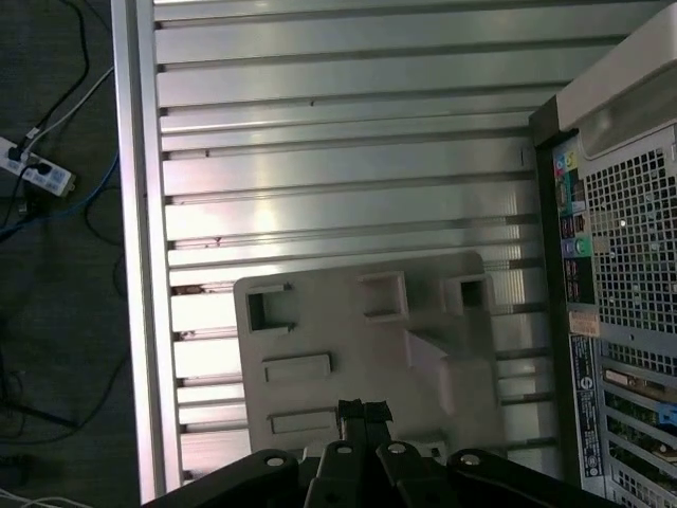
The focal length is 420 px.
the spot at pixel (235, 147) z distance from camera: 37.1 centimeters
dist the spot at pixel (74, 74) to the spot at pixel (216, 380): 125.2 centimeters
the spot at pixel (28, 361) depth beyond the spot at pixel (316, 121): 79.0 centimeters
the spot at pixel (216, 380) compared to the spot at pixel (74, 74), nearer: the spot at pixel (216, 380)
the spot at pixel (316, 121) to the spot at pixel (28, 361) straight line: 122.9 centimeters
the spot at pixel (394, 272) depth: 32.2 centimeters
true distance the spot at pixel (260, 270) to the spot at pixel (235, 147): 11.1 centimeters
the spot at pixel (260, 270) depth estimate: 36.6 centimeters
